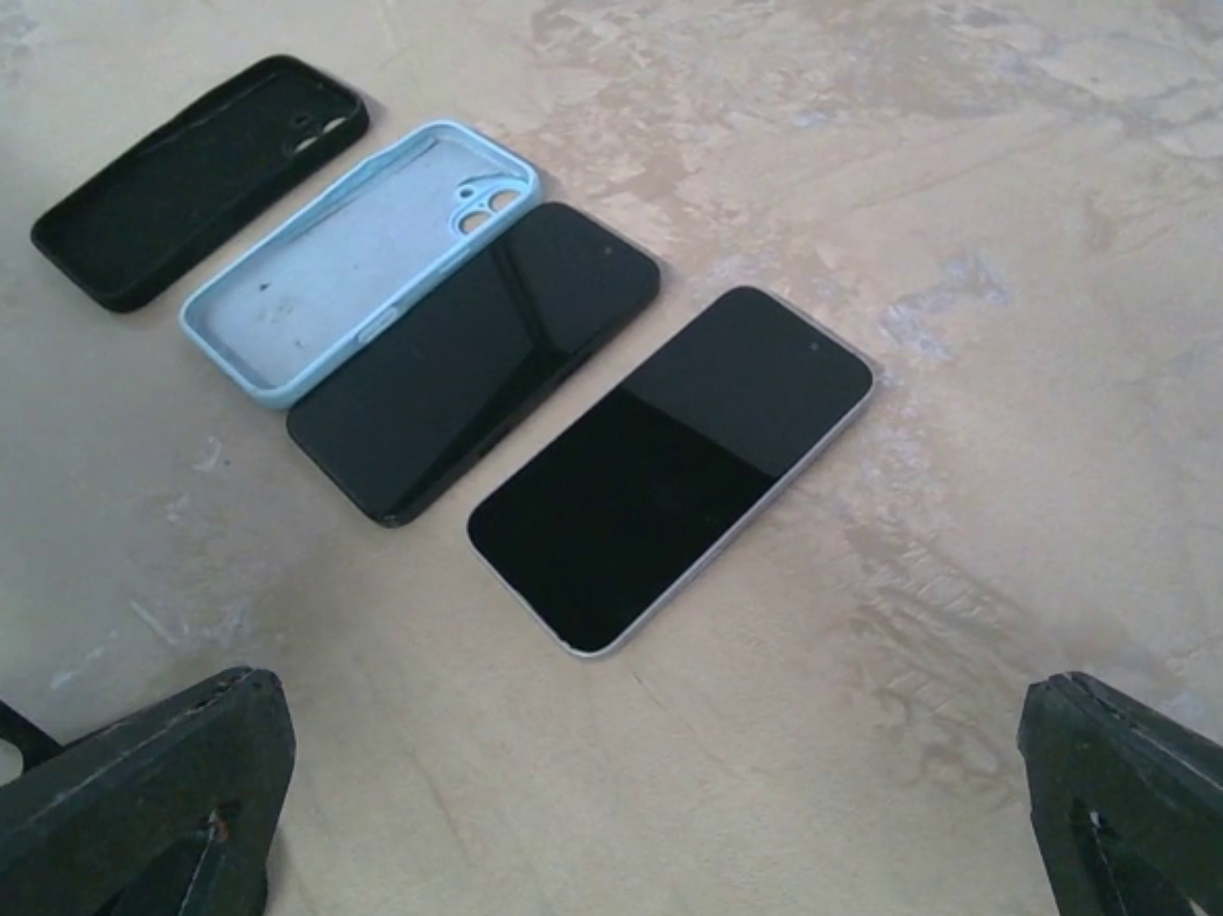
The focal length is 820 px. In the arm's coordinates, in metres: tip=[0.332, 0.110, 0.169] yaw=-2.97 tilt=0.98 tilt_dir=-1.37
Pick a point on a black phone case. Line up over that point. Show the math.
Black phone case: pixel (208, 170)
Where the gripper would land: (684, 829)
Error right in the image ≈ -0.219 m
Error up in the image ≈ 0.276 m
Image right, in the arm's axes = (cos(yaw), sin(yaw)) = (cos(-2.97), sin(-2.97)) = (-0.985, -0.171)
Image up, in the arm's axes = (-sin(yaw), cos(yaw)) = (0.171, -0.985)
Move = error right · image right + error up · image up = -0.219 · (-0.985, -0.171) + 0.276 · (0.171, -0.985) = (0.263, -0.234) m
Target = tip + move = (0.332, 0.110) + (0.263, -0.234) = (0.595, -0.124) m
Distance to move = √(0.263² + (-0.234)²) = 0.352 m
Already lined up (within 0.02 m)? 0.352 ≥ 0.02, so no
